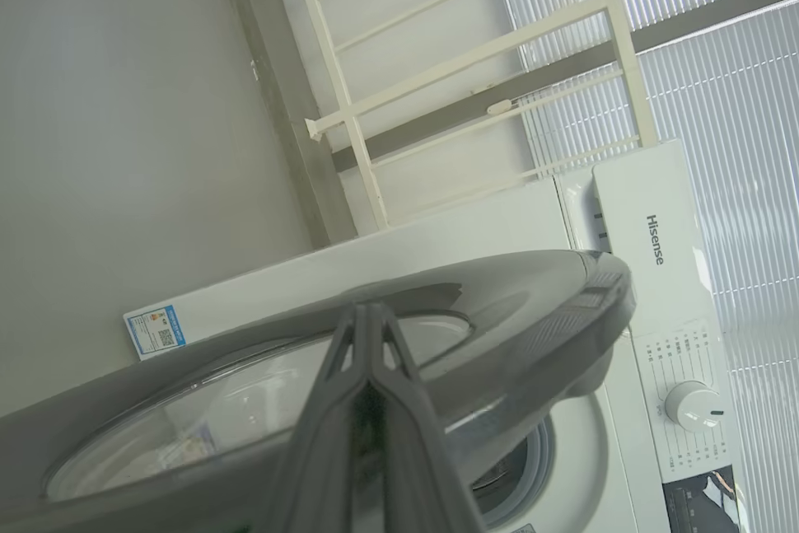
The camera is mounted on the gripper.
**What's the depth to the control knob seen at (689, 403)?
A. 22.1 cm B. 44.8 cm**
B.

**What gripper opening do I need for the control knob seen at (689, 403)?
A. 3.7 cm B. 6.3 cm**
B.

